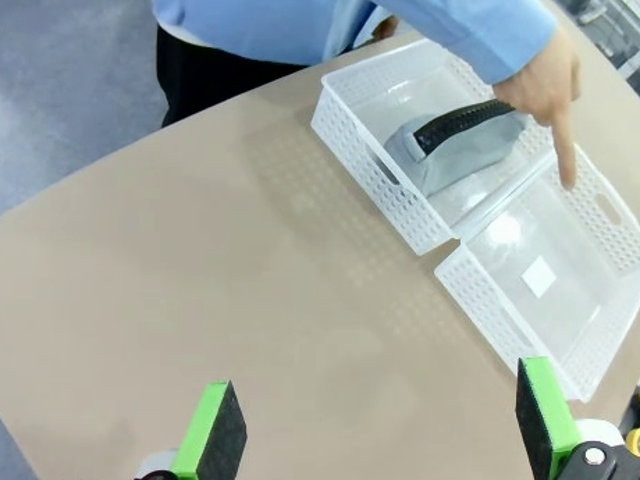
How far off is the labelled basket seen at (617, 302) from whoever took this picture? 57.5 centimetres
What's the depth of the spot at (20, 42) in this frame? 149.2 centimetres
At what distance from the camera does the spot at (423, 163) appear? 51.6 centimetres
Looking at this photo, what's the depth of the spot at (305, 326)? 46.2 centimetres
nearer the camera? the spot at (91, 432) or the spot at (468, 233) the spot at (91, 432)
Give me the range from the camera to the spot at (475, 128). 53.4 centimetres
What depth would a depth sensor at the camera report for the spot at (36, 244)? 40.4 centimetres
